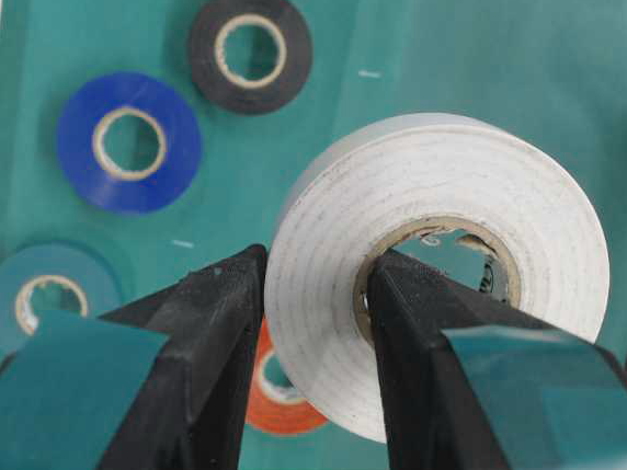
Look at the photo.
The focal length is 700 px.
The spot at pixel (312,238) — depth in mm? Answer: 146 millimetres
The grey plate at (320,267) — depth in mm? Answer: not found
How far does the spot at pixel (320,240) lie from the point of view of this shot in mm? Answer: 146 millimetres
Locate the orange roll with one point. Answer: (275,390)
